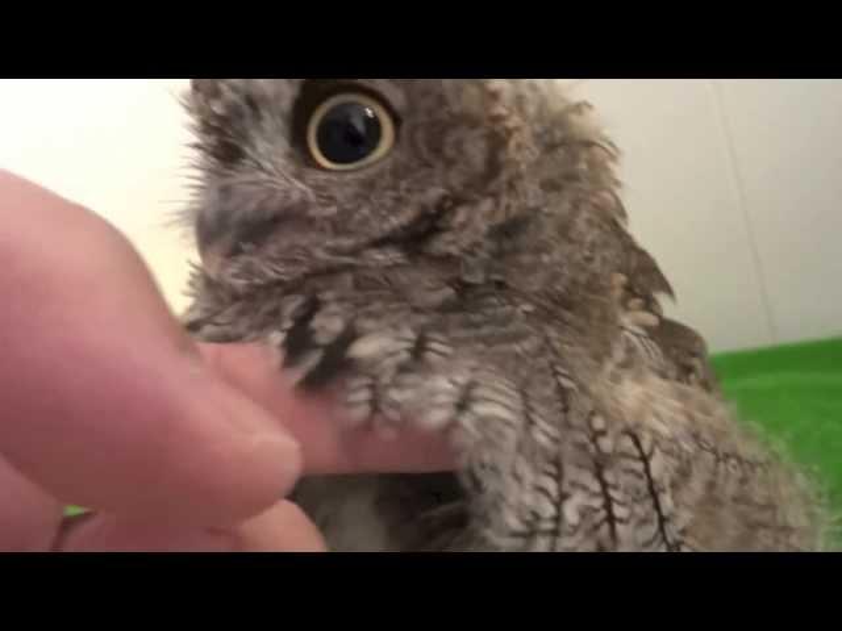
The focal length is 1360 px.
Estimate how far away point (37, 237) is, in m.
0.17
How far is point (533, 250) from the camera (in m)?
0.24
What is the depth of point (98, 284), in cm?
17.4
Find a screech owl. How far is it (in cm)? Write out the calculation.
Position in the image: (474, 316)
Endpoints: (195, 84), (816, 547)
Apparent span = sqrt((816 - 195)^2 + (547 - 84)^2) = 775 px
Actual span ≈ 13.0 cm
Distance from the camera = focal length * actual span / apparent span = 1360 * 13.0 / 775 = 22.8 cm
